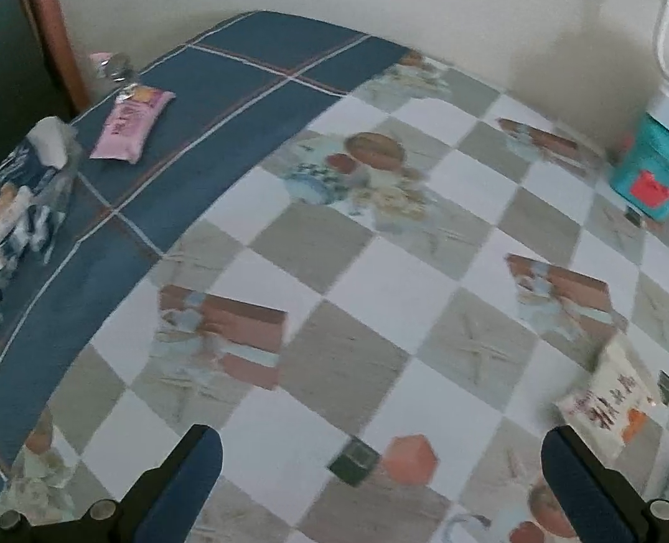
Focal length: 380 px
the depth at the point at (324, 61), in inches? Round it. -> about 15 in
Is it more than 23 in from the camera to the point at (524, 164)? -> no
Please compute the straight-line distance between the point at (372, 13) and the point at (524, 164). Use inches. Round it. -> about 11 in
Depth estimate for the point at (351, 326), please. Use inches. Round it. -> about 9 in
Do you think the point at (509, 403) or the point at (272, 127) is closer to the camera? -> the point at (509, 403)
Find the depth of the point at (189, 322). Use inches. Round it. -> about 9 in
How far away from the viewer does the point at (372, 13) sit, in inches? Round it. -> about 16 in
